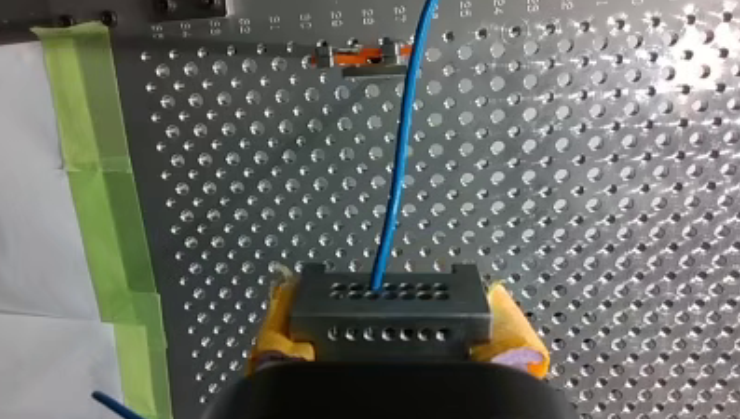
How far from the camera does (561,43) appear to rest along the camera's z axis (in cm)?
34.4

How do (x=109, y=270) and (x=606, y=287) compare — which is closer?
(x=606, y=287)

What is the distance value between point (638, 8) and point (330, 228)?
235mm

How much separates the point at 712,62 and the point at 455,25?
0.504 ft

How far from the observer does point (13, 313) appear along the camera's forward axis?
451 millimetres

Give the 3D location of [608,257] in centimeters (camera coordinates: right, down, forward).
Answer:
(15.9, 3.2, 37.1)

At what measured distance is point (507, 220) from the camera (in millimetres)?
374

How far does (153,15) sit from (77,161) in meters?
0.119

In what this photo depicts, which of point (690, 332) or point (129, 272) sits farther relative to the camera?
point (129, 272)

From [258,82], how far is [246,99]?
0.014 meters

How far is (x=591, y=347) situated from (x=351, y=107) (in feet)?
0.773

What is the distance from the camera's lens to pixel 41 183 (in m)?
0.416

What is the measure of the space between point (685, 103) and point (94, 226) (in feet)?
1.342

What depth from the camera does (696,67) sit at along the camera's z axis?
33.5cm

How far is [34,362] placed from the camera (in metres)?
0.464

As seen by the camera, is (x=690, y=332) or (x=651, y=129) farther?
(x=690, y=332)

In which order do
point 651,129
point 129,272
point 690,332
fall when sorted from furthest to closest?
1. point 129,272
2. point 690,332
3. point 651,129

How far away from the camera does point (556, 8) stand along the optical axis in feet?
1.110

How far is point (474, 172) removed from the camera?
36.9cm

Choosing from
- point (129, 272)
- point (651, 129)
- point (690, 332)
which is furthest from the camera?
point (129, 272)

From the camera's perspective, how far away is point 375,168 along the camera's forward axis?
0.378 meters

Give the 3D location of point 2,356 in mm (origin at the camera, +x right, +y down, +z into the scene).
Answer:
(-304, 122, 468)

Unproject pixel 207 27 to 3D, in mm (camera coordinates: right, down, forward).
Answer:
(-105, -118, 370)
